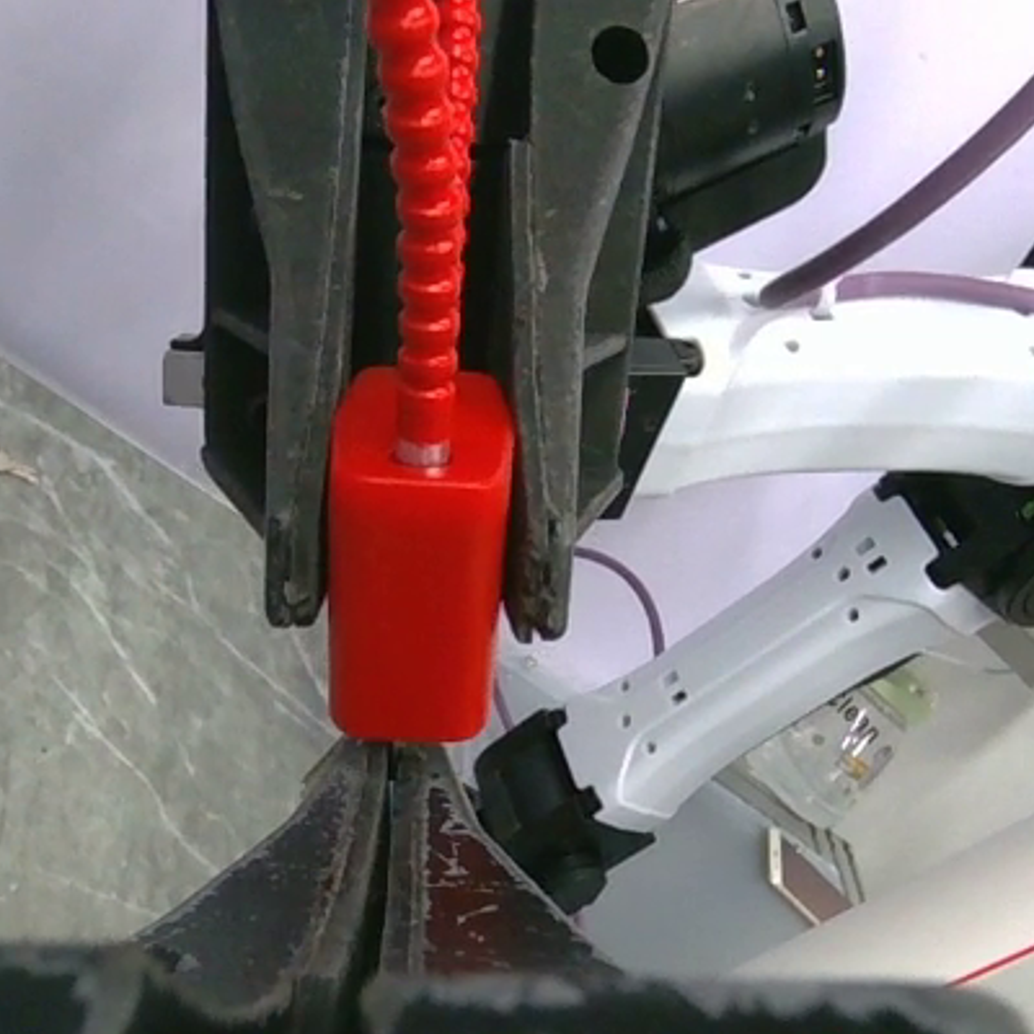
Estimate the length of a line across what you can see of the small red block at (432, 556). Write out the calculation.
True size ~ 1.7 cm
Opposite edges: (330, 551), (502, 561)
Size in pixels = sqrt((502 - 330)**2 + (561 - 551)**2) = 172 px
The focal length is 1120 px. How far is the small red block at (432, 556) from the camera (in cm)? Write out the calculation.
Depth = focal length * true size / size in pixels = 1120 * 1.7 / 172 = 11.1 cm
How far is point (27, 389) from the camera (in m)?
0.675
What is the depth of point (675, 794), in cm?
52.8
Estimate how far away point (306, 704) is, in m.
0.675
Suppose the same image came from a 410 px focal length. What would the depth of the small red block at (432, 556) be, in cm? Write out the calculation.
Depth = focal length * true size / size in pixels = 410 * 1.7 / 172 = 4.1 cm
